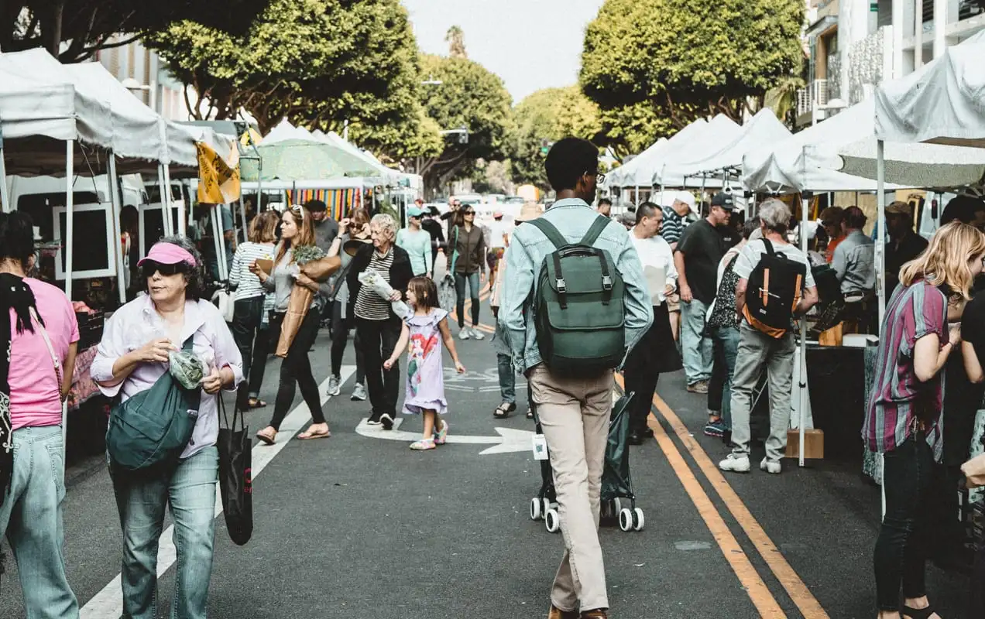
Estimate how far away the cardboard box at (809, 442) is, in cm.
884.4
